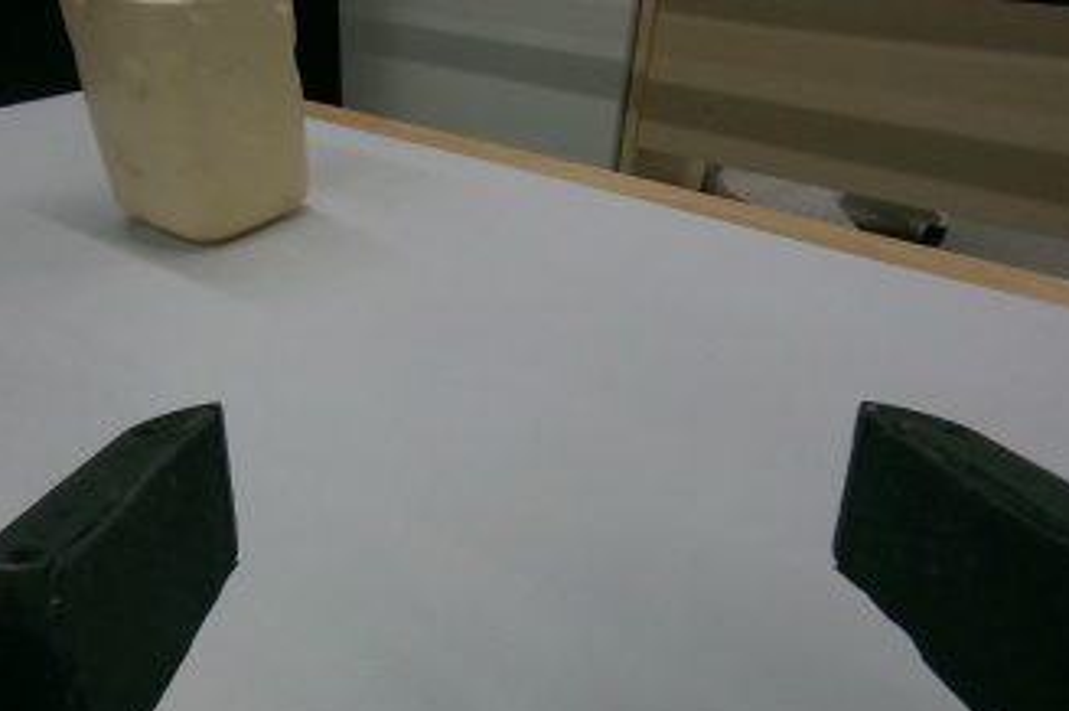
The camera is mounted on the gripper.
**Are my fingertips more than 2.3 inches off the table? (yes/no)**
Yes.

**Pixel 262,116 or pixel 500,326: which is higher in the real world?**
pixel 262,116

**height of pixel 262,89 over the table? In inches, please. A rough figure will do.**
3

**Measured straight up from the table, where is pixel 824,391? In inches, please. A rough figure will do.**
0

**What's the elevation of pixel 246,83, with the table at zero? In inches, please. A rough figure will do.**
3

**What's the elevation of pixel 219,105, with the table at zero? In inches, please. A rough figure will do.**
3

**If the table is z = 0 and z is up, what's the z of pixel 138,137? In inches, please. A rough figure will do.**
2

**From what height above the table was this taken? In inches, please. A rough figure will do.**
6

